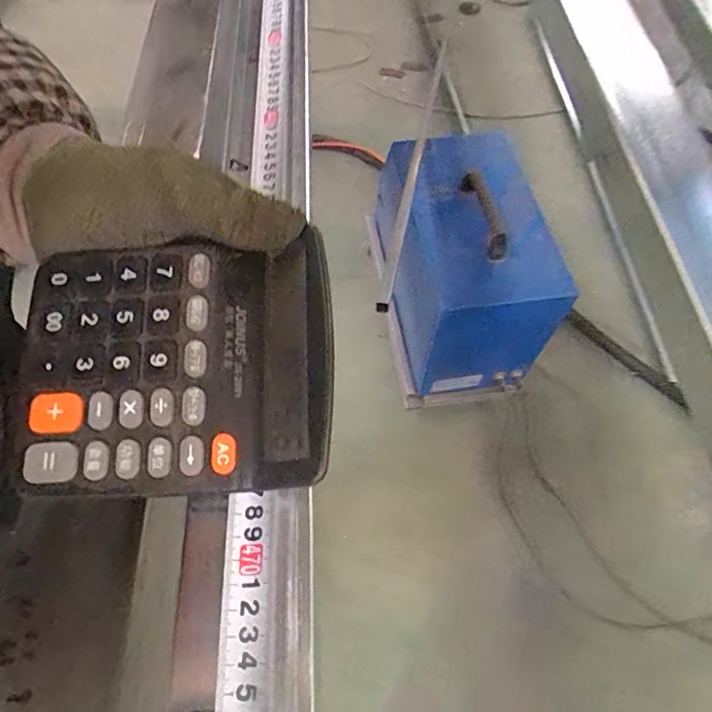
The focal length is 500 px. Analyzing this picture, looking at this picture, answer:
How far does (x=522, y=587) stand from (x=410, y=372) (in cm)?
49.5

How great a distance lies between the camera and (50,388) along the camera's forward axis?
0.224 m

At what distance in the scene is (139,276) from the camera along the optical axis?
0.237 m

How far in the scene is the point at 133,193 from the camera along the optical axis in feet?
0.682

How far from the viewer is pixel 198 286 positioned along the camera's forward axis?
0.233 m

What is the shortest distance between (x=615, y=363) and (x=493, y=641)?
0.713 m

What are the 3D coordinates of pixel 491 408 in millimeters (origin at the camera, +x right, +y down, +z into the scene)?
(323, 125, 1179)

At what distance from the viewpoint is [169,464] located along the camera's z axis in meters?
0.212

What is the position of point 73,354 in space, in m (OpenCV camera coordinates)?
(-0.130, -0.001, 0.227)

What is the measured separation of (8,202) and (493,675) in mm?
1050

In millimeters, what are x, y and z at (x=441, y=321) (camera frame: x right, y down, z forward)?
(175, -71, 1011)

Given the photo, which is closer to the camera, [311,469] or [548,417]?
[311,469]

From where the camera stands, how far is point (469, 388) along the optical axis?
3.703 feet

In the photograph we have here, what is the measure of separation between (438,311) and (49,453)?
86.6cm

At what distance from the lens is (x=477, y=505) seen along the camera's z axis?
1098 millimetres

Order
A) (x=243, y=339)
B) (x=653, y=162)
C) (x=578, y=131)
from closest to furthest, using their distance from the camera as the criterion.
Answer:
(x=243, y=339)
(x=653, y=162)
(x=578, y=131)

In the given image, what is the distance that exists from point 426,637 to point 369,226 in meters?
0.939

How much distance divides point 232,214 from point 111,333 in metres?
0.079

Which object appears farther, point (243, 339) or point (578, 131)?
point (578, 131)

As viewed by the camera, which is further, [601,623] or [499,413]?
[499,413]

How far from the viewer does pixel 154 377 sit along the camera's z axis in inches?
8.75

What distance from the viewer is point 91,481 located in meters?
0.213

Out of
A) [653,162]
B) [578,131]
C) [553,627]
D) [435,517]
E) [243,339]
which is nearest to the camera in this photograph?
[243,339]
